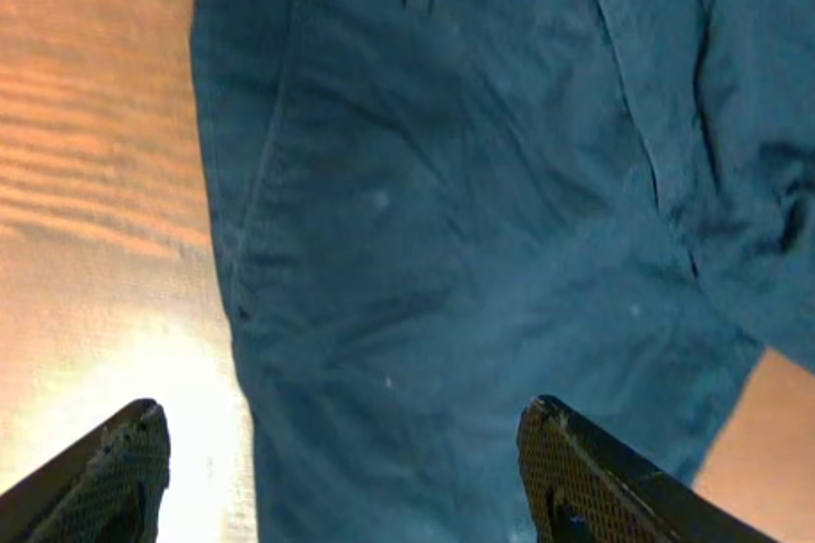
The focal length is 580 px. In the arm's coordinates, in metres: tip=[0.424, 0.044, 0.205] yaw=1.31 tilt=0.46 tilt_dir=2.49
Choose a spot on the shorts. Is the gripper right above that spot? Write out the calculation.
Shorts: at (484, 223)
Where the gripper would land: (267, 274)
Offset right in the image ≈ 0.117 m
Offset up in the image ≈ 0.028 m
Image right, in the arm's axes = (cos(yaw), sin(yaw)) = (cos(1.31), sin(1.31)) = (0.258, 0.966)
Image up, in the arm's axes = (-sin(yaw), cos(yaw)) = (-0.966, 0.258)
Move = offset right * image right + offset up * image up = 0.117 * (0.258, 0.966) + 0.028 * (-0.966, 0.258) = (0.003, 0.120) m
Target = tip + move = (0.424, 0.044) + (0.003, 0.120) = (0.427, 0.164) m
Length of the move = sqrt(0.003^2 + 0.120^2) = 0.120 m
Lined up (within 0.02 m)? 0.120 >= 0.02, so no
